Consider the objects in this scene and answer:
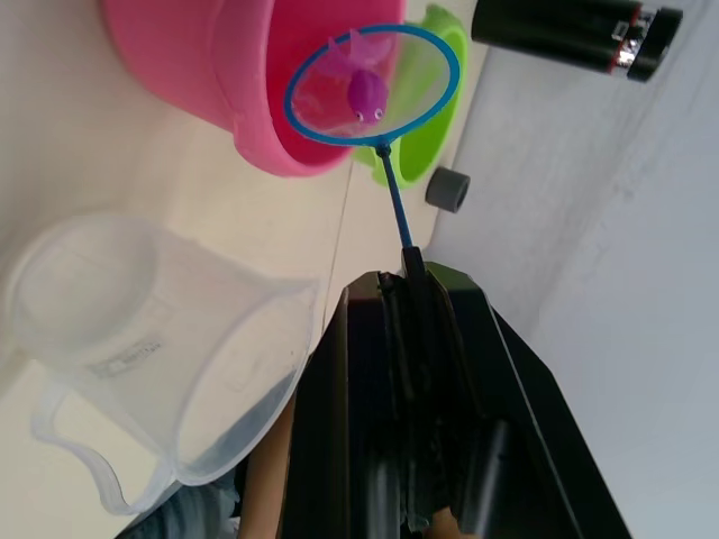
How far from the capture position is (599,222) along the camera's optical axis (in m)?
0.73

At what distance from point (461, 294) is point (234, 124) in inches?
5.14

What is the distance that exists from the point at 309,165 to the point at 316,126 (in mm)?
31

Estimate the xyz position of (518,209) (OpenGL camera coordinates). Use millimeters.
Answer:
(285, 102, -787)

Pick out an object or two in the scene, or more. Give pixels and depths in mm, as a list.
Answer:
- pink fish [367, 92]: 199 mm

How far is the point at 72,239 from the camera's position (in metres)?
0.21

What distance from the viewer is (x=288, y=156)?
176 millimetres

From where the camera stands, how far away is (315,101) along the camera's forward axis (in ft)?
0.52

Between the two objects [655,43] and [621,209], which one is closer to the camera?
[655,43]

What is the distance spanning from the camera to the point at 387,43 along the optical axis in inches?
7.54

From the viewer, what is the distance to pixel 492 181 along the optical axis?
786 millimetres

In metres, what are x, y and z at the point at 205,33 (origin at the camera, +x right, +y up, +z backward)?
(-0.053, 0.079, -0.148)

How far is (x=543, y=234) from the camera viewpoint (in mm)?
784

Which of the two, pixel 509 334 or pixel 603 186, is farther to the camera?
pixel 603 186

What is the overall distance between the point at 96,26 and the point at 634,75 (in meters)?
0.54

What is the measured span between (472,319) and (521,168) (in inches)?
29.84

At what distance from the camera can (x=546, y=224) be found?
775mm

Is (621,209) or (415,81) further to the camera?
(621,209)
